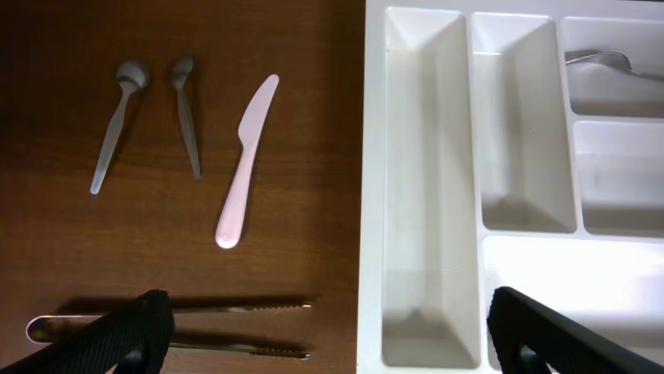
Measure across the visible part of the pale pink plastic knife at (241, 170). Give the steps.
Actual size ≈ 16.4 cm
Edges: (223, 247), (264, 82)
Size in the image = √((264 - 223)² + (247 - 82)²) = 170 px
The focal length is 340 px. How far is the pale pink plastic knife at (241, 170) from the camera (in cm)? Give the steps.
Distance = focal length × actual size / size in the image = 340 × 16.4 / 170 = 32.8 cm
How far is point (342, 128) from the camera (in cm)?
32.6
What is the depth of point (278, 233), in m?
0.304
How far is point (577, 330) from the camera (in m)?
0.067
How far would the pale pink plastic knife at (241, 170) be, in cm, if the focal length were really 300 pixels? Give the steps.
Distance = focal length × actual size / size in the image = 300 × 16.4 / 170 = 28.9 cm
